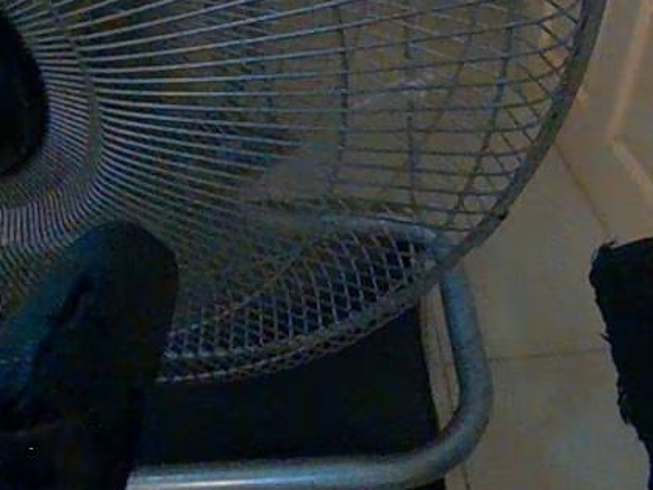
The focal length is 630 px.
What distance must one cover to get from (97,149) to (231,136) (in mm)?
46

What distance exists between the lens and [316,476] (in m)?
0.351

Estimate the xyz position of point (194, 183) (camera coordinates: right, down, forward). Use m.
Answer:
(-0.047, -0.022, 0.228)

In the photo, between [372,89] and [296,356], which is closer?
[372,89]

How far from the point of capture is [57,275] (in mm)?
78

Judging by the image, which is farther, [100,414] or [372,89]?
[372,89]

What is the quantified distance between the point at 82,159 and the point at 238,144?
5.5cm

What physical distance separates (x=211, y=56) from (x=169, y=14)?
0.72 inches

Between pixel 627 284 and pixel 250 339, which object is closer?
pixel 627 284

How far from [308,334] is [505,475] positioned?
23.17 inches

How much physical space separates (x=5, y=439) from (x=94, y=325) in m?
0.015

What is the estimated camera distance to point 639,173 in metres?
0.867

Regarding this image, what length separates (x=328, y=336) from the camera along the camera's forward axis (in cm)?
28.8

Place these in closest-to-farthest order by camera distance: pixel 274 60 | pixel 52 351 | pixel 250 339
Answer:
pixel 52 351 → pixel 274 60 → pixel 250 339

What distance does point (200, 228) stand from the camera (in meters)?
0.246

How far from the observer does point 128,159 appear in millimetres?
219

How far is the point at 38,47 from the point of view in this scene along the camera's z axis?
0.181 m

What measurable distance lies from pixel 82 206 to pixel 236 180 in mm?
59

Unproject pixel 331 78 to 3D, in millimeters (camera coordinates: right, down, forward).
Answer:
(2, -52, 196)

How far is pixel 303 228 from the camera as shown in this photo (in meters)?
0.254

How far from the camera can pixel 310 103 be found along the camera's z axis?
206 mm

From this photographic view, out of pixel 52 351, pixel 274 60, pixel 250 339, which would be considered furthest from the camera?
pixel 250 339

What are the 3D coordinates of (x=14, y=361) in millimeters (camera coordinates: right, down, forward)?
(-31, 12, 65)
